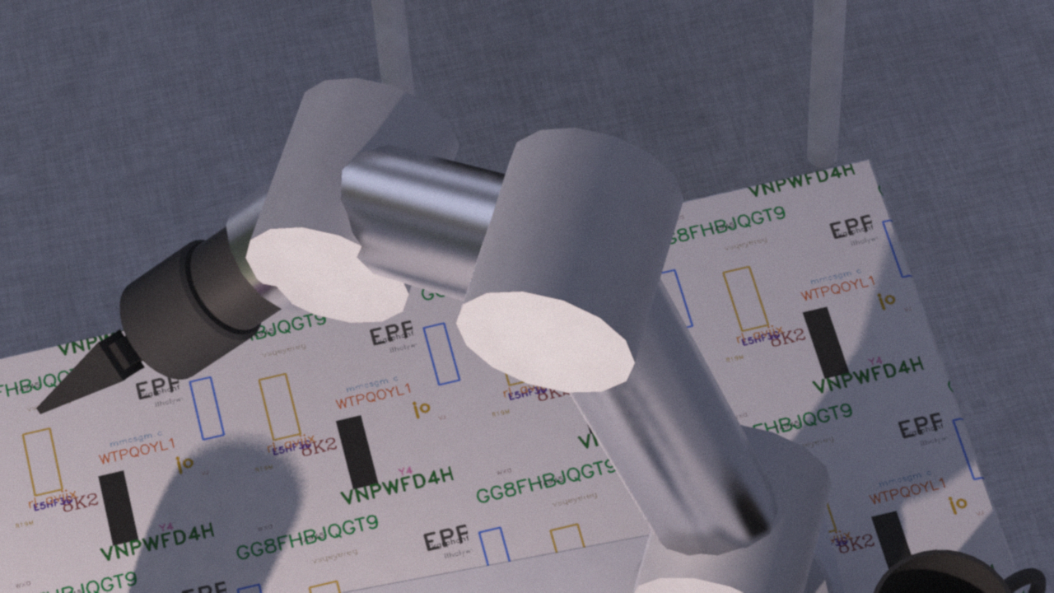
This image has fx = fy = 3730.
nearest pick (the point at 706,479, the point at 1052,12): point at 706,479
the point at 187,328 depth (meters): 2.27
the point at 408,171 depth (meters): 2.15
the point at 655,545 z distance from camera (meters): 2.26
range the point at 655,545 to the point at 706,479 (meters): 0.10
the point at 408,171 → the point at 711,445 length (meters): 0.24
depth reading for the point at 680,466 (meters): 2.16
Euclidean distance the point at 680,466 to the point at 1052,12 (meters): 1.43
